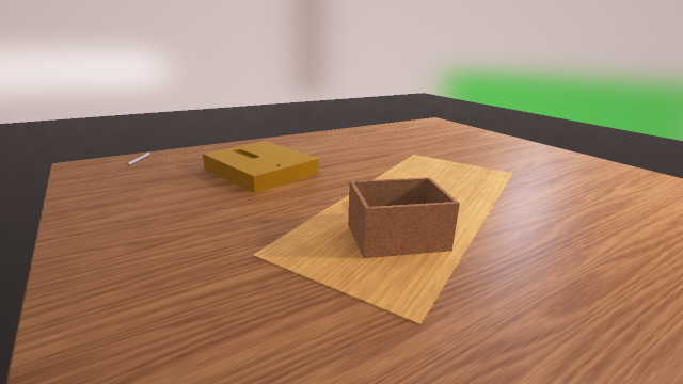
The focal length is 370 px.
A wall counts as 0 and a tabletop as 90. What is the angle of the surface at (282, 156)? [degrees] 90°
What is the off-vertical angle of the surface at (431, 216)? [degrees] 0°
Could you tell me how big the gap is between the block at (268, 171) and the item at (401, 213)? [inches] 7 inches
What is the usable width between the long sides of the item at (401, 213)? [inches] 3 inches
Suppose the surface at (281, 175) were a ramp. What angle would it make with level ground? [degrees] 89°
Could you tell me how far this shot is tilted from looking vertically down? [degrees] 67°
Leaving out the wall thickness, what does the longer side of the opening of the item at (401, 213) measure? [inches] 4 inches
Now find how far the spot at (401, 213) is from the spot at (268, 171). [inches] 11 inches
